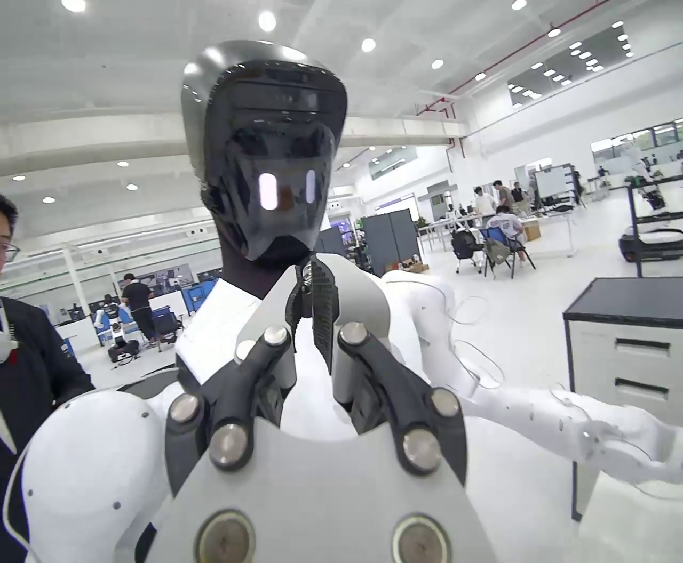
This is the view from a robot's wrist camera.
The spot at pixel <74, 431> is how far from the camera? The depth is 0.213 m.
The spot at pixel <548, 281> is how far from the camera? The depth is 3.030 m.
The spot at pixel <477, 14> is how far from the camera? The depth is 3.822 m.
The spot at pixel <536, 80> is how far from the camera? The depth is 4.949 m.
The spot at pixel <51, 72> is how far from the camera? The depth is 3.040 m.
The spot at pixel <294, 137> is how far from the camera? The depth is 0.246 m.
